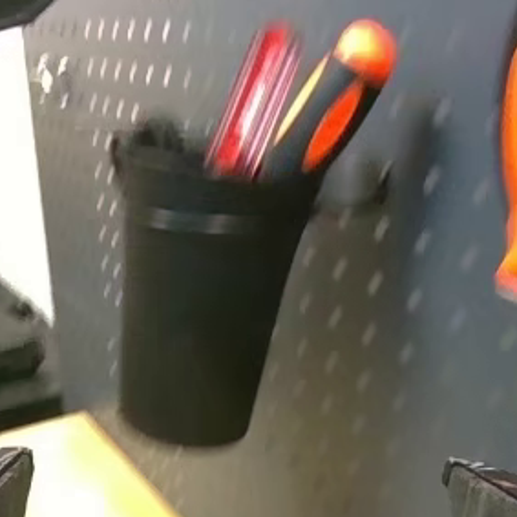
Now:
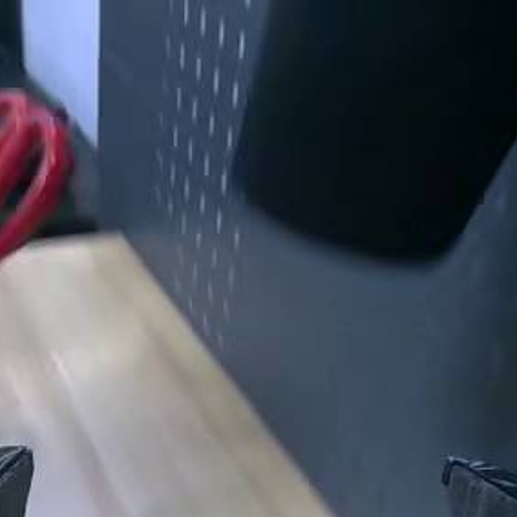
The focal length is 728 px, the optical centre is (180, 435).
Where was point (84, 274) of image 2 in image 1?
[58, 449]
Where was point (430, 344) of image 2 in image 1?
[291, 480]
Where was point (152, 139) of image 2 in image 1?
[99, 347]
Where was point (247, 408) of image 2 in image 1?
out of view
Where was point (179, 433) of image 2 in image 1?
out of view
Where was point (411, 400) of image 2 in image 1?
out of view
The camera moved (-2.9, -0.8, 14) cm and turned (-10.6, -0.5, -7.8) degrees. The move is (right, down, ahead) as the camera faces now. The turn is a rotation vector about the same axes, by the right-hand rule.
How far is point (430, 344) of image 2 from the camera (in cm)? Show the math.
In image 1: (291, 480)
Lens distortion: small
Corrected for the turn = (291, 480) rotated by (10.6, 0.5, 7.8) degrees = (300, 360)
Disparity in x = 300 - 430 = -130 px
Pixels from centre = 300 - 180 = 120 px
Depth = (focal length * move right - pixels from centre * move ahead) / disparity = (728 * (-2.9) - 120 * 14) / (-130) = (-2111.2 - 1680) / (-130) = -3791.2 / (-130) = 29.2 cm
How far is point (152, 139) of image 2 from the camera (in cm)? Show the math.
In image 1: (99, 347)
Lens distortion: small
Corrected for the turn = (99, 347) rotated by (10.6, 0.5, 7.8) degrees = (125, 196)
Disparity in y = 196 - 139 = 57 px
Pixels from centre = 196 - 435 = -239 px
Depth = (focal length * move down - pixels from centre * move ahead) / disparity = (728 * (-0.8) - (-239) * 14) / 57 = (-582.4 - (-3346)) / 57 = 2763.6 / 57 = 48.5 cm
